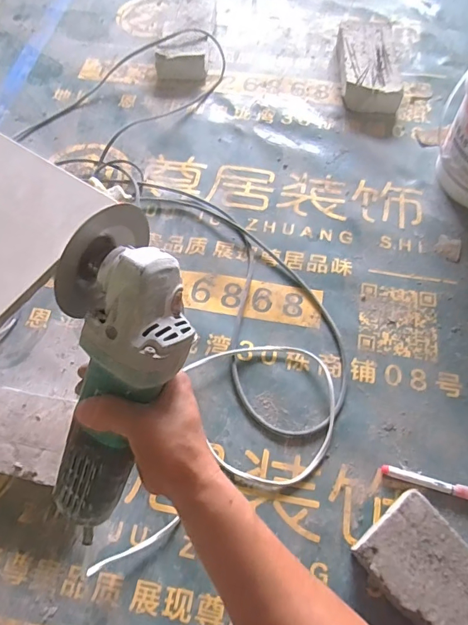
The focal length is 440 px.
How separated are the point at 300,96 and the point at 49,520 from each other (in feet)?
2.770

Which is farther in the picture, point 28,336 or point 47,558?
point 28,336

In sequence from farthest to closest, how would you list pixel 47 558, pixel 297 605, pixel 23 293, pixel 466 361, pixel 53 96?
pixel 53 96 → pixel 466 361 → pixel 47 558 → pixel 297 605 → pixel 23 293

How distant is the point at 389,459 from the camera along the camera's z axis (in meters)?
0.572

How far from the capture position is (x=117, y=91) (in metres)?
0.895

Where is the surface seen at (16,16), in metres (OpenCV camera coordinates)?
(-0.502, -0.683, 1.010)

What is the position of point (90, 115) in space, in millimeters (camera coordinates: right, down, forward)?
(-285, -390, 867)

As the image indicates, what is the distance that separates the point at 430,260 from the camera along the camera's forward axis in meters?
0.698

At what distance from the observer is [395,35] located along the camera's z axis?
92.7 cm

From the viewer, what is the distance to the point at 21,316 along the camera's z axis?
675 millimetres

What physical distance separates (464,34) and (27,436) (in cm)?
112.7

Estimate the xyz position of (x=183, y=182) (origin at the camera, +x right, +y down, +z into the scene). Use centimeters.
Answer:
(-9.1, -23.3, 78.4)

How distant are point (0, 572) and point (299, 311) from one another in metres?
0.514

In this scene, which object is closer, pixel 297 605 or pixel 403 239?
pixel 297 605

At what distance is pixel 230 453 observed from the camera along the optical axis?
58.1 cm

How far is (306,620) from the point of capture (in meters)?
0.308

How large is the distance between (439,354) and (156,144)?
61.7 cm

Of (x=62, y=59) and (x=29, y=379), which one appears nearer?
(x=29, y=379)

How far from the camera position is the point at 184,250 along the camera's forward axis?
2.374ft

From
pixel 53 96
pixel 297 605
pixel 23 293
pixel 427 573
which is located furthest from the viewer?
pixel 53 96

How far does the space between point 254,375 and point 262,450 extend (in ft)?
0.341

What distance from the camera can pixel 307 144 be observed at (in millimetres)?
815

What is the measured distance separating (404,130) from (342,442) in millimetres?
594
